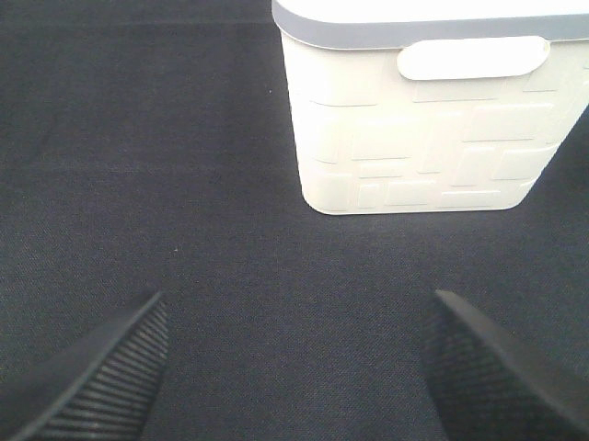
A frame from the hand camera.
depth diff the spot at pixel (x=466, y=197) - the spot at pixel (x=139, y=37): -21 centimeters
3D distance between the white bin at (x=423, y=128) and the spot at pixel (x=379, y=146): 4 centimeters
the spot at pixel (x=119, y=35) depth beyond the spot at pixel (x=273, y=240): 21 centimeters
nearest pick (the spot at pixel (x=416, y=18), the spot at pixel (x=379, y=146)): the spot at pixel (x=416, y=18)
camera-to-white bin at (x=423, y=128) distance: 36 centimeters
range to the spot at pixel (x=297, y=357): 36 centimeters
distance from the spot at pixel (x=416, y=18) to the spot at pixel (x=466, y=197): 19 centimeters
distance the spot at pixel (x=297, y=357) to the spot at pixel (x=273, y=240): 11 centimeters
